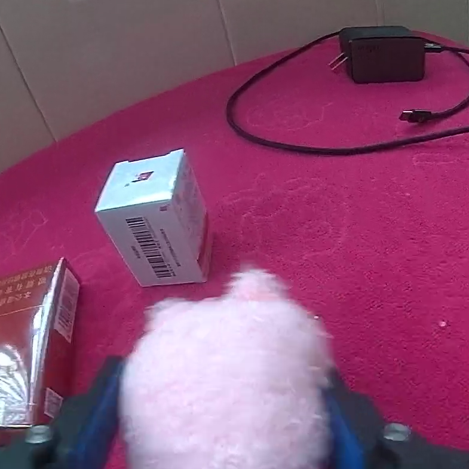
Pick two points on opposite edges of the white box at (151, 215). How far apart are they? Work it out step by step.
True size ≈ 5.6 cm
Edges: (140, 160), (166, 284)
Size in the image = √((166 − 140)² + (284 − 160)²) = 127 px
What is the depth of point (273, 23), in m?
0.320
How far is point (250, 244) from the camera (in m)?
0.175
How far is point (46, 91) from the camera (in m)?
0.292
